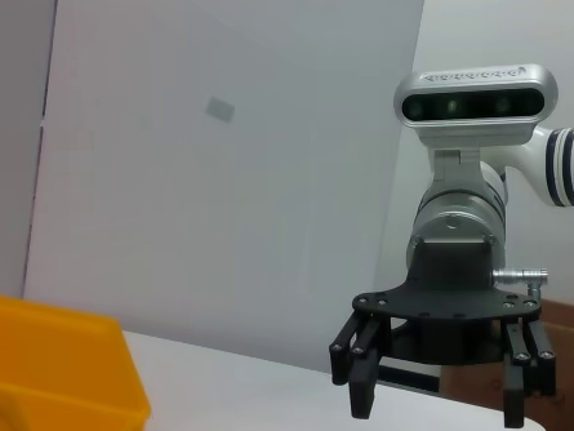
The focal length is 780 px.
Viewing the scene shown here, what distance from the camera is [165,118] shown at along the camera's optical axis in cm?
89.2

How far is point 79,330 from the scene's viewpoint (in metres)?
0.56

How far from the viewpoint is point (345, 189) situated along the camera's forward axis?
874 mm

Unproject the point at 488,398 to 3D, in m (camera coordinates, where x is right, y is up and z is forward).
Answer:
(0.605, -0.549, 2.372)

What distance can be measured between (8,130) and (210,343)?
1.054 feet

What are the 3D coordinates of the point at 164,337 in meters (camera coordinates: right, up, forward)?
(-0.141, -0.141, 0.917)

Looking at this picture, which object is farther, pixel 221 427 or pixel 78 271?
pixel 78 271

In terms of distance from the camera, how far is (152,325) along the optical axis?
918 millimetres

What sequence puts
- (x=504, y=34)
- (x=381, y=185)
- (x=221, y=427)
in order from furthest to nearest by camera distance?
(x=504, y=34)
(x=381, y=185)
(x=221, y=427)

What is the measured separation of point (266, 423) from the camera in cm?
71.4

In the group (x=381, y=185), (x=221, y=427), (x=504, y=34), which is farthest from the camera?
(x=504, y=34)

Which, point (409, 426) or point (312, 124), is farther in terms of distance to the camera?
point (312, 124)

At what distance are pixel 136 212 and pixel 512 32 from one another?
1939mm

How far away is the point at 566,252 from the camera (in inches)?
108.69

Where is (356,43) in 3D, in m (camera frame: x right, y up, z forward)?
(0.076, 0.189, 0.856)

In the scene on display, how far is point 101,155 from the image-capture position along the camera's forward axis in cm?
90.5

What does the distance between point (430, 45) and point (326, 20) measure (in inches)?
70.55

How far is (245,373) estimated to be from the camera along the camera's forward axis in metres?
0.82

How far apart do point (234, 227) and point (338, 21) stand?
0.847 ft

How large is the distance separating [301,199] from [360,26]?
7.93 inches

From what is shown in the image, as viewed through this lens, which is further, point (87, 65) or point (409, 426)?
point (87, 65)

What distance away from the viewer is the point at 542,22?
98.48 inches

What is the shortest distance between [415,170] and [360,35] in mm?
1853
